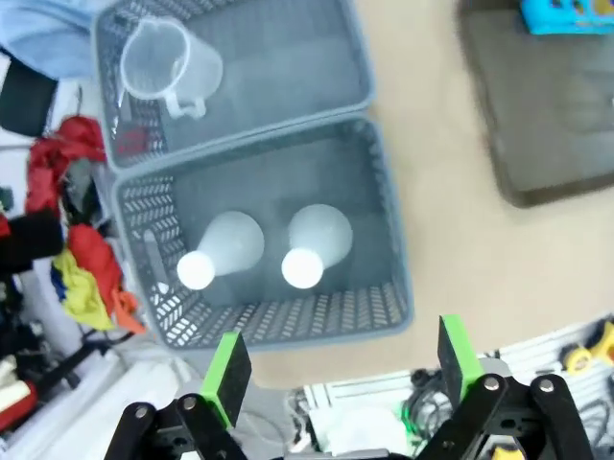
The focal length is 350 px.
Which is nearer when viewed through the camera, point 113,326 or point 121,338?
point 113,326

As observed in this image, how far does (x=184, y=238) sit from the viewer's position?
0.487m

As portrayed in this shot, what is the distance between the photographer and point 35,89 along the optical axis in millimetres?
1013

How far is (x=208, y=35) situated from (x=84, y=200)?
1.262 meters

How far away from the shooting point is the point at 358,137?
42.4 centimetres

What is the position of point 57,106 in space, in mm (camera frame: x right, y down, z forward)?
(-1362, -690, 1430)

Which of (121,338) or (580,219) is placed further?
(121,338)

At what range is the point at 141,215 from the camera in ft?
1.327

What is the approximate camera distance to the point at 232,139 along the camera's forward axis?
32.5 cm

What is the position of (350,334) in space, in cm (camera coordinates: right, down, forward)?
(4.2, 10.6, 35.8)

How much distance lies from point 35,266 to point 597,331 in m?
2.608

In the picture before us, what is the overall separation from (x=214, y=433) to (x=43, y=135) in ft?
5.034

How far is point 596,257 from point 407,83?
39.1 centimetres

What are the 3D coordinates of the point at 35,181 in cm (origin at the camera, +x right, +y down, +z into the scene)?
(-124.0, -24.3, 121.5)

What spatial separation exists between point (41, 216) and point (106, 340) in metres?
0.737

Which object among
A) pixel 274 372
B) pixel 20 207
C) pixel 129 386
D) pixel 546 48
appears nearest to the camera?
pixel 546 48

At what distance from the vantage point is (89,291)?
1299mm

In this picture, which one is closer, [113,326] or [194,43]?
[194,43]

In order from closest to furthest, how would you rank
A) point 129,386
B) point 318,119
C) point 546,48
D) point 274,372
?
point 318,119 → point 546,48 → point 274,372 → point 129,386

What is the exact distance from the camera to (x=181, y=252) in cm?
47.7

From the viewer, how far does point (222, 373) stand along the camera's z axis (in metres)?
0.112

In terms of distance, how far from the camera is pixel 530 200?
38.8 centimetres

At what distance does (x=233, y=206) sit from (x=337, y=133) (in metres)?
0.172
